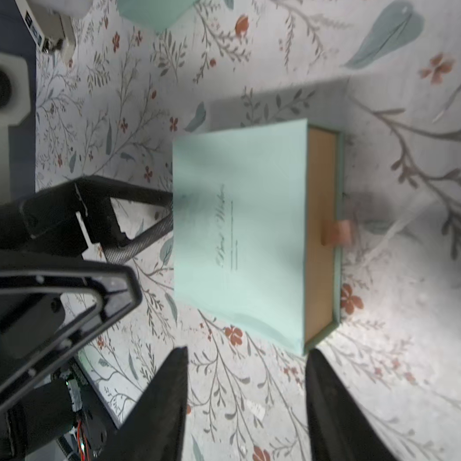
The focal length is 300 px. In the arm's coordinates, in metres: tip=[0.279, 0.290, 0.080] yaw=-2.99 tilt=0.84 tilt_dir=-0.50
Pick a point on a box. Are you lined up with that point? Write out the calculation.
Box: pixel (259, 179)
Where the gripper would land if lowered straight down: (306, 330)
Error right in the image ≈ -0.022 m
Error up in the image ≈ 0.058 m
Image right, in the arm's axes = (cos(yaw), sin(yaw)) = (cos(-2.99), sin(-2.99)) = (-0.989, -0.151)
Image up, in the arm's axes = (-sin(yaw), cos(yaw)) = (0.151, -0.989)
Move = error right × image right + error up × image up = -0.022 × (-0.989, -0.151) + 0.058 × (0.151, -0.989) = (0.031, -0.054) m
New position = tip + move = (0.279, 0.290) + (0.031, -0.054) = (0.310, 0.236) m
Length of the move = √(0.031² + (-0.054)²) = 0.062 m
Lined up (within 0.02 m)? 0.062 ≥ 0.02, so no
